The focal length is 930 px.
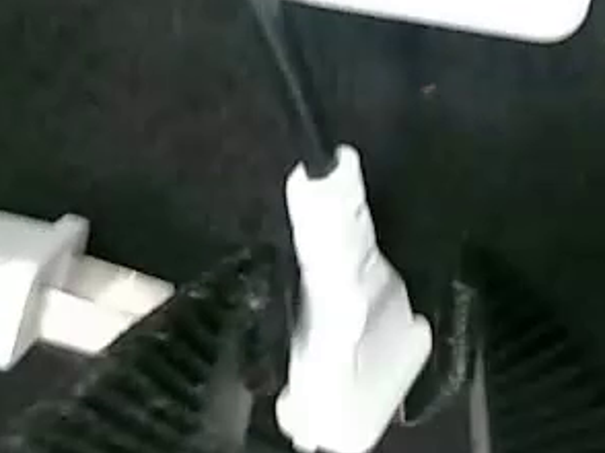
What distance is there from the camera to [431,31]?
11.9 cm

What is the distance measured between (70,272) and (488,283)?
5.9cm

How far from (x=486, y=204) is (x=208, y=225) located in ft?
0.132

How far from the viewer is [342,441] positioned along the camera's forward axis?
0.418 feet

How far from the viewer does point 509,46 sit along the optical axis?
119mm

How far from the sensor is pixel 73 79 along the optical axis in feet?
0.420

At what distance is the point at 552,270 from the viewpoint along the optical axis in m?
0.136

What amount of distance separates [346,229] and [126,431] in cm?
3.6

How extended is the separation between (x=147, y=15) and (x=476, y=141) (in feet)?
0.155

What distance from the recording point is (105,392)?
0.104m

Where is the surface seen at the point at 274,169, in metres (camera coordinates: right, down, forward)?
(-0.004, -0.008, 0.132)

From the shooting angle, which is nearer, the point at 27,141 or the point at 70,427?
the point at 70,427

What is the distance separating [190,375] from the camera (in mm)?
106

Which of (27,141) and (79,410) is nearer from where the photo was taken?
(79,410)

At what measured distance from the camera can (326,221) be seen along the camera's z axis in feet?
0.381

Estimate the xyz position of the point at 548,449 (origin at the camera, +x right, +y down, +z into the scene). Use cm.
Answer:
(2.4, 2.2, 9.2)

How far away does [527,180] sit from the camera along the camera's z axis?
12.9 centimetres

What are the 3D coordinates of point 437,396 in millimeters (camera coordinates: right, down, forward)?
(21, 27, 149)

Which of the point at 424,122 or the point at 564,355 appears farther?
the point at 424,122

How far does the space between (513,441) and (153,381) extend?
1.54 inches

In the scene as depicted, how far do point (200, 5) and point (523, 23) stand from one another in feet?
0.141
